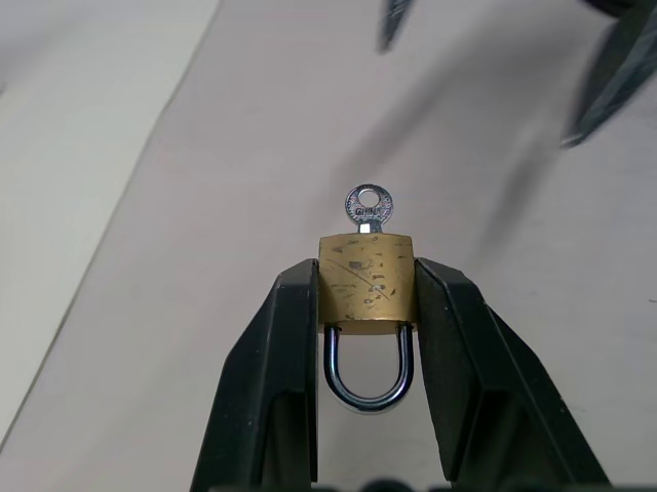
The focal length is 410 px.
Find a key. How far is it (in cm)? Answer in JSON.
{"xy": [365, 207], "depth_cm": 10.6}
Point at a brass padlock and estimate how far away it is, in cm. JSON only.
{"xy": [368, 286], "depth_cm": 8.9}
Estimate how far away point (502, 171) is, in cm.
20.6
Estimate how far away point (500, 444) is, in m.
0.06
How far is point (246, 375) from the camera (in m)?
0.06
